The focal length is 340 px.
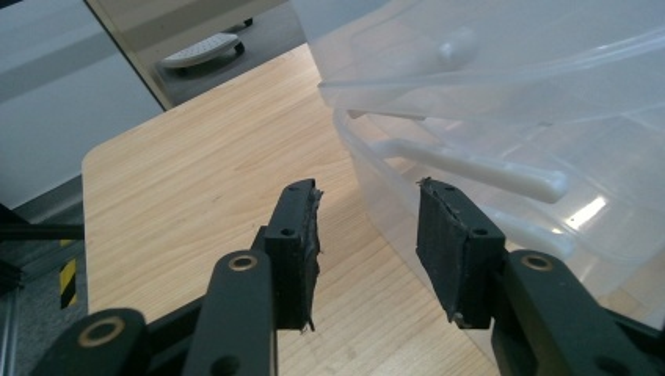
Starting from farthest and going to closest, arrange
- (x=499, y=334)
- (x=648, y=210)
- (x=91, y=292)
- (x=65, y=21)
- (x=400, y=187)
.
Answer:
(x=65, y=21) > (x=91, y=292) > (x=648, y=210) > (x=400, y=187) > (x=499, y=334)

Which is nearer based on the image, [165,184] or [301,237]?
[301,237]

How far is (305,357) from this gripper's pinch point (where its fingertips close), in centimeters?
15.4

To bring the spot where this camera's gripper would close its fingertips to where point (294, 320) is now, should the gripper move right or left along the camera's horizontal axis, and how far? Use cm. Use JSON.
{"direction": "left", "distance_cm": 2.0}

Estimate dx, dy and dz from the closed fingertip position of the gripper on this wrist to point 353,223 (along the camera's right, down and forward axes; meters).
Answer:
(0.007, 0.024, 0.169)

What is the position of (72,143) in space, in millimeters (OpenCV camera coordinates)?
(-952, -159, 1239)

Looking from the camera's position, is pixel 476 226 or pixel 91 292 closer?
pixel 476 226

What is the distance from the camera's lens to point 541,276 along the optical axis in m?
0.064

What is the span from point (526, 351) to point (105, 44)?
1.416 meters

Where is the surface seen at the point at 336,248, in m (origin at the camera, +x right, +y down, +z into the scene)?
(0.004, 0.049, 0.270)

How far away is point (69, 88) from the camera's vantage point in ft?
3.739

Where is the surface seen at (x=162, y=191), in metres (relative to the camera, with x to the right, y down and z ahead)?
(-0.178, 0.006, 0.356)

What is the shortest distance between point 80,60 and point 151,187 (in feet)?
3.494

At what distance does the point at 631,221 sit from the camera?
232mm

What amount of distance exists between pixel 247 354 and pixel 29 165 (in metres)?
1.579

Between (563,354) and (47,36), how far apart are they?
1429mm

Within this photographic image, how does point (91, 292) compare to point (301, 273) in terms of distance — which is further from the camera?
point (91, 292)

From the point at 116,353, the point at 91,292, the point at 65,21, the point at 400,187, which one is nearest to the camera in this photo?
the point at 116,353

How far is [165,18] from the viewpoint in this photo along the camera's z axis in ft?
3.933

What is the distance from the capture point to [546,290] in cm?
6.0

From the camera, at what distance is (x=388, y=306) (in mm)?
231

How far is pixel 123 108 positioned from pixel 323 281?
1.321m

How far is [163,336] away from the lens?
0.063 meters

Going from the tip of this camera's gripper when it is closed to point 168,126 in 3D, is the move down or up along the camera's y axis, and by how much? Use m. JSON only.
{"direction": "up", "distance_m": 0.084}

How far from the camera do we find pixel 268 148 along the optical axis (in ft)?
1.203

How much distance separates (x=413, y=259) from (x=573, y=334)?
19.2 centimetres

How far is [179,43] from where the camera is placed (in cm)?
126.6
